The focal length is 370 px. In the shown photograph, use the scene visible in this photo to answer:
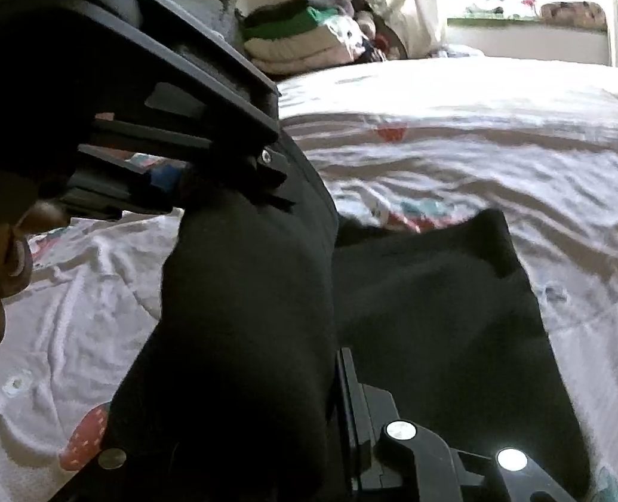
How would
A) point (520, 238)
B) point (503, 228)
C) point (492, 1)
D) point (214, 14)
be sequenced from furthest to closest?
point (492, 1), point (214, 14), point (520, 238), point (503, 228)

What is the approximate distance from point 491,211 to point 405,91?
28.84 inches

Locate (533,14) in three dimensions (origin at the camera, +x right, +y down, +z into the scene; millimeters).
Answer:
(1594, -1730, 1848)

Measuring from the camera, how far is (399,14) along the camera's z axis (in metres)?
2.001

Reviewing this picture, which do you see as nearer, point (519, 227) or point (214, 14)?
point (519, 227)

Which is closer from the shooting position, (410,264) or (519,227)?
(410,264)

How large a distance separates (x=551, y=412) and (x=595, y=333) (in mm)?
88

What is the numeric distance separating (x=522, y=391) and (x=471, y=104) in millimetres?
673

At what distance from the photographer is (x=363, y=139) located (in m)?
0.511

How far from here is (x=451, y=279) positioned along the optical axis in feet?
0.719

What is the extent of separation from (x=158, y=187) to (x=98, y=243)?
0.349 metres

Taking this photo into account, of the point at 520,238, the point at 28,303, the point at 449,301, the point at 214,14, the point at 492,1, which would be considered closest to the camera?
the point at 449,301

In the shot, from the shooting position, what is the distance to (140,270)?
369mm

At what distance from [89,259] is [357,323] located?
367 millimetres

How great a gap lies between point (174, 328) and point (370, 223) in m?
0.284

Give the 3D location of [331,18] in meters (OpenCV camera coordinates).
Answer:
(0.107, -1.133, 1.525)

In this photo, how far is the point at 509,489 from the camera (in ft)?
0.165

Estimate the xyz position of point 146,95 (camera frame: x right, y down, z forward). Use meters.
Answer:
(-0.039, -0.038, 0.078)

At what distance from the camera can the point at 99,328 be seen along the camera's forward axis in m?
0.298

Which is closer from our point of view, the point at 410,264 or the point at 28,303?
the point at 410,264

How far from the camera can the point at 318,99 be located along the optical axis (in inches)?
37.20

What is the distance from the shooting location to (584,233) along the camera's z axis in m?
0.244

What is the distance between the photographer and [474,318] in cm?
18.9
